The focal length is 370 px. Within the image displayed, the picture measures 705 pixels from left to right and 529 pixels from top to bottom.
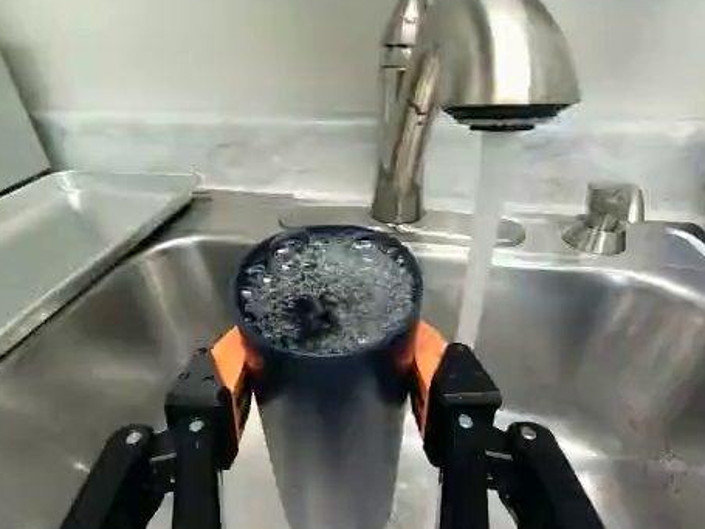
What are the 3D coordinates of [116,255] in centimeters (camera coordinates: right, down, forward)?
(-22.2, -0.9, 33.3)

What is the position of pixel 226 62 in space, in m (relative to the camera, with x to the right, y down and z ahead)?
(-0.151, -0.242, 0.434)

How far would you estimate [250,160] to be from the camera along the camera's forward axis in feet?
1.535

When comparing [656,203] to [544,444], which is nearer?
[544,444]

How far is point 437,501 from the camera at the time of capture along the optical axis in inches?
14.56

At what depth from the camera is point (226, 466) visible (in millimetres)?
132

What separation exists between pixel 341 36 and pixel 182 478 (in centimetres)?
43.6

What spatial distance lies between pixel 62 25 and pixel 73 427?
479mm

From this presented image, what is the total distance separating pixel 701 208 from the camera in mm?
417

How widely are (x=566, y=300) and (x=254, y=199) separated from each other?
358 millimetres

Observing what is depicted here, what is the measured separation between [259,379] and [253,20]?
17.06 inches

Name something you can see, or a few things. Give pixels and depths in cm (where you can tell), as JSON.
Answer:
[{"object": "sink", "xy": [606, 343], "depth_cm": 35.6}, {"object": "cup", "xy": [332, 388]}, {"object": "stream", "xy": [482, 252], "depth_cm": 17.5}]

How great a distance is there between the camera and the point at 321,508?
14.9 cm

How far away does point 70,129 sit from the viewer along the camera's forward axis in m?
0.484

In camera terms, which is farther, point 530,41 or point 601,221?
point 601,221

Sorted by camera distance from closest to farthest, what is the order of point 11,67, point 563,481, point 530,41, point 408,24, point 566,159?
1. point 563,481
2. point 530,41
3. point 408,24
4. point 566,159
5. point 11,67

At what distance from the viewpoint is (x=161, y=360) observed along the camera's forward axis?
38.9 centimetres

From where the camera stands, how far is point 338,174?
46.1 centimetres
